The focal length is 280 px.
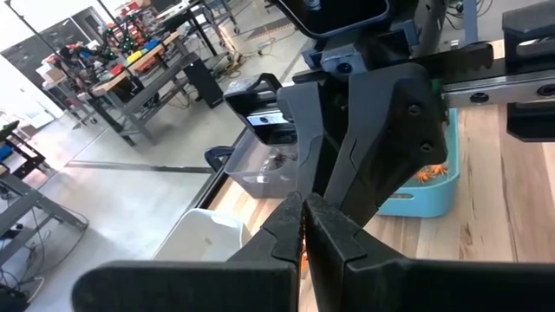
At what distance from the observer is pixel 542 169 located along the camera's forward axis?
1.139ft

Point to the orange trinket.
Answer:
[303,262]

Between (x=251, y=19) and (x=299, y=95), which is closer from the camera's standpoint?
(x=299, y=95)

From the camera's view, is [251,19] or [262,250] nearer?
[262,250]

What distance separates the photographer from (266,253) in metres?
0.062

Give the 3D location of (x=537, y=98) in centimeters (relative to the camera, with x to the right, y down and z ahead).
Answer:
(9.5, -2.2, 10.2)

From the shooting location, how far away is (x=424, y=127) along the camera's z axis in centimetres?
11.4

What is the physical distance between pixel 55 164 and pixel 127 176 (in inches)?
80.18

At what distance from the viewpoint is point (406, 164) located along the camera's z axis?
12.4cm

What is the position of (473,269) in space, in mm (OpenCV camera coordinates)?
(25, 14, 36)

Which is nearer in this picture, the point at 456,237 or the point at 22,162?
the point at 456,237

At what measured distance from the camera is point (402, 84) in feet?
0.339

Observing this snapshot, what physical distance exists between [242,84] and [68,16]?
5.211m

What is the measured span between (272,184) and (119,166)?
3.586 metres

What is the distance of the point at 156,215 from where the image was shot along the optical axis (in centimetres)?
235.2

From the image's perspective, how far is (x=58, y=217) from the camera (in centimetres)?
276.8

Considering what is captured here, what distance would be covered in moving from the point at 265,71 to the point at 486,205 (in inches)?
135.87

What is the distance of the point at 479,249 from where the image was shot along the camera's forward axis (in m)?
0.315
